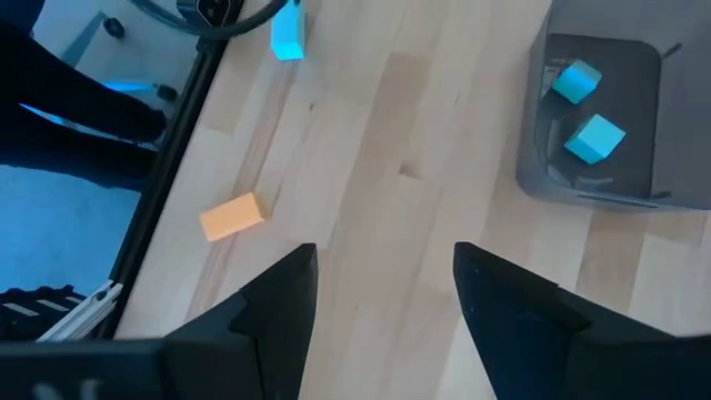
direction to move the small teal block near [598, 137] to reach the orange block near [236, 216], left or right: left
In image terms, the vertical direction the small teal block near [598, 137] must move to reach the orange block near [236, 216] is down.
